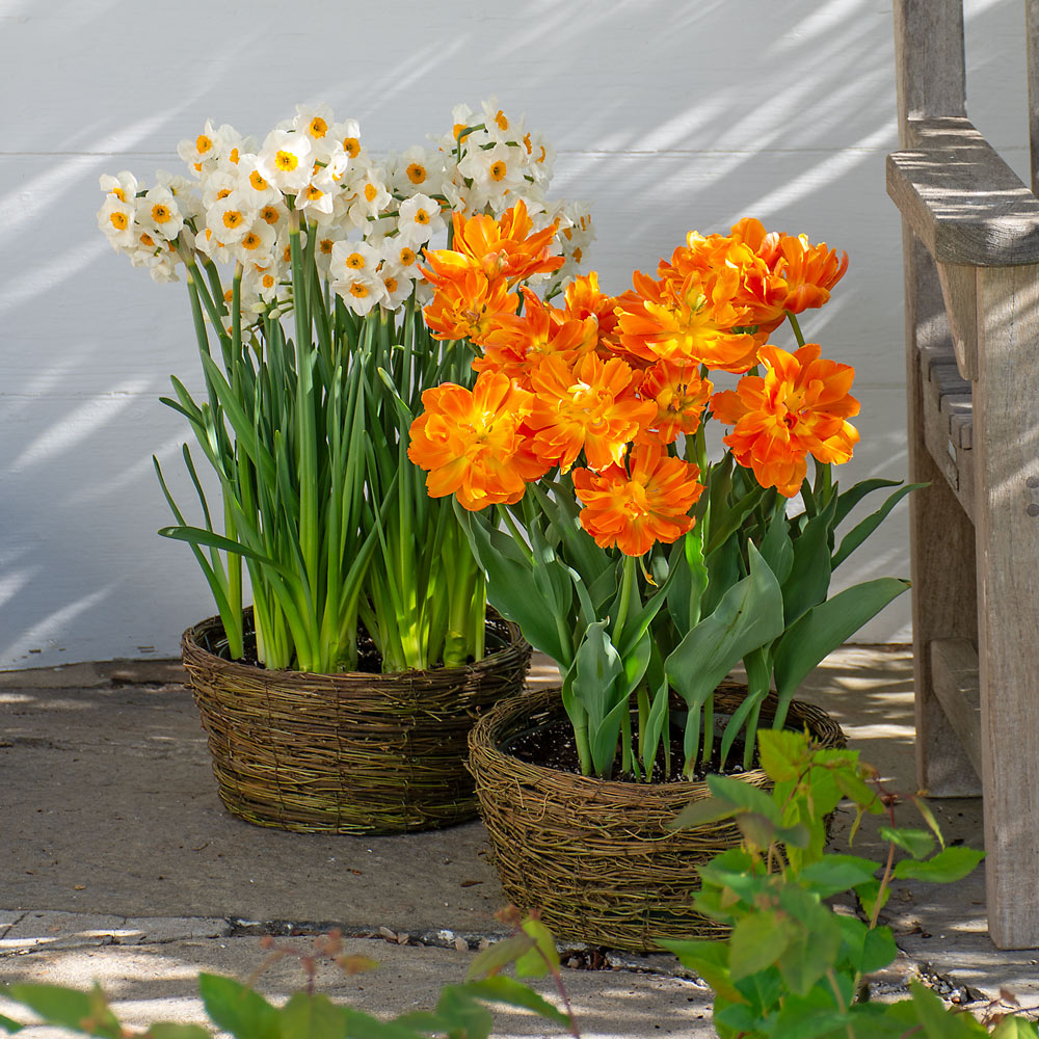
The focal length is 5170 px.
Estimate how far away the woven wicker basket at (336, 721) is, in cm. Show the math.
Edges: (182, 662), (530, 660)
True size ≈ 36.6 cm
Size in pixels = √((530 - 182)² + (662 - 660)²) = 348 px
Distance from the camera = focal length × true size / size in pixels = 5170 × 36.6 / 348 = 543.7 cm
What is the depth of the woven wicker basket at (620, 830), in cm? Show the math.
Edges: (469, 744), (844, 744)
True size ≈ 37.5 cm
Size in pixels = 844 - 469 = 375 px
Distance from the camera = focal length × true size / size in pixels = 5170 × 37.5 / 375 = 517.0 cm
